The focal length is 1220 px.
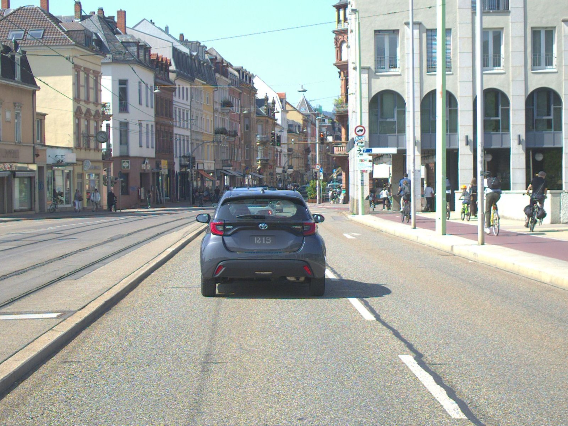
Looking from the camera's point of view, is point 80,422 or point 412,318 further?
point 412,318

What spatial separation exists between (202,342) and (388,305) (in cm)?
440

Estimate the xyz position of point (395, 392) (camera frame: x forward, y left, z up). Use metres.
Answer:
(9.12, -0.83, -1.33)

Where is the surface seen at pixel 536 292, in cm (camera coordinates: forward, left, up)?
(1795, -371, -116)

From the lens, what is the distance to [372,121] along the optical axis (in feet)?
220

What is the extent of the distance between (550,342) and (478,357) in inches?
56.1

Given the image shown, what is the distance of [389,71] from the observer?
2643 inches

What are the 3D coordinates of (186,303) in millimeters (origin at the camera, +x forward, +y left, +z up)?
(15982, 1288, -1184)

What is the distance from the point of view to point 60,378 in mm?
9575

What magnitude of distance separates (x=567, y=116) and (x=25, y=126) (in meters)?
32.8

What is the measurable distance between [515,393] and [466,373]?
1050mm

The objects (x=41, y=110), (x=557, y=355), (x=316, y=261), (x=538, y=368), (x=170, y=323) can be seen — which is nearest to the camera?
(x=538, y=368)

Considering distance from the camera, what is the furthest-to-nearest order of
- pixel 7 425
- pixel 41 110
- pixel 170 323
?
pixel 41 110
pixel 170 323
pixel 7 425

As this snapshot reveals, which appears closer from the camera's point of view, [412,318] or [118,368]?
[118,368]

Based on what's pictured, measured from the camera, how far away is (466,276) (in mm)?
21199

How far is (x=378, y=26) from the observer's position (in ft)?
220

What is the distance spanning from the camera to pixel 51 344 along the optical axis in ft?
36.2

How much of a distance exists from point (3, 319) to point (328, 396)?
5.74 m

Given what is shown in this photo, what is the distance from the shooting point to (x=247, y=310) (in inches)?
596

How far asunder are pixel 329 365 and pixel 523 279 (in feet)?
34.2

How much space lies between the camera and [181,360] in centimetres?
1068

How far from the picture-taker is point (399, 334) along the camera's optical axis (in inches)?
501

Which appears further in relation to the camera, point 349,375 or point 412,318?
point 412,318
